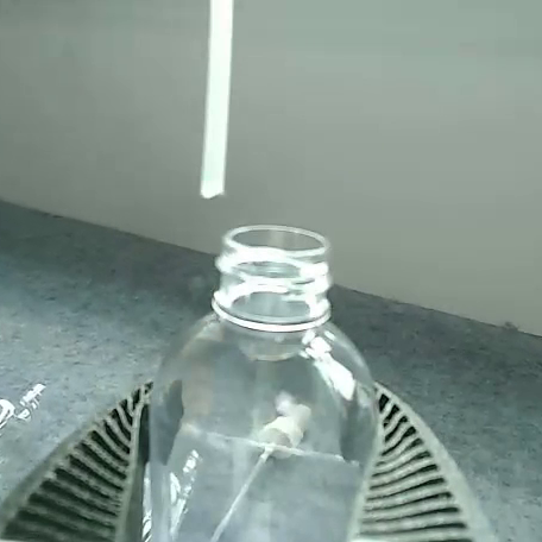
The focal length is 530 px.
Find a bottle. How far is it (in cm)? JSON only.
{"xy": [265, 434], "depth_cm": 9.6}
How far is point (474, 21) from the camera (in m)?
0.373
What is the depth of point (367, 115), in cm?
43.4
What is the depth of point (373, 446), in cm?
10.0
